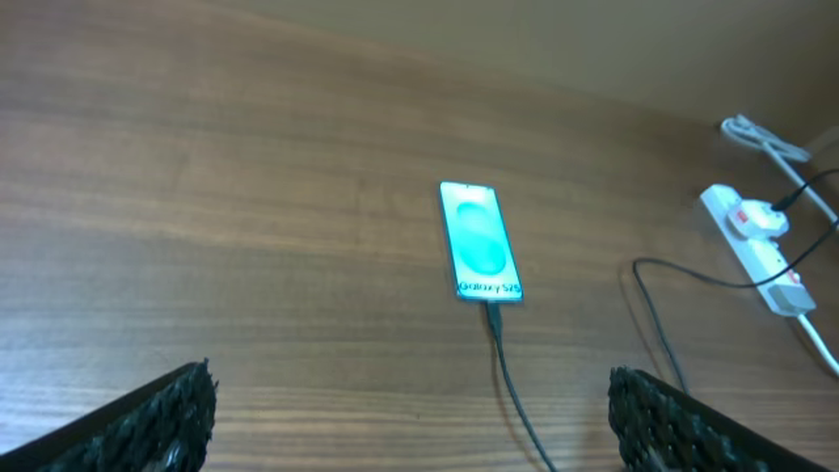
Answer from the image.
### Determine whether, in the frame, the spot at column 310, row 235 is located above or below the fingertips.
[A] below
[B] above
B

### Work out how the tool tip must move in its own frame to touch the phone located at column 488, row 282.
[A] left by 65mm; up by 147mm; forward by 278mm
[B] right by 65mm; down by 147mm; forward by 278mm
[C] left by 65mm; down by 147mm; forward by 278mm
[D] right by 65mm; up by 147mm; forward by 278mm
B

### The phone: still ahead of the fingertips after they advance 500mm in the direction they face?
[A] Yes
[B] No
B

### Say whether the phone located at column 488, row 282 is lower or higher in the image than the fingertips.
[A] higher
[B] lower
A

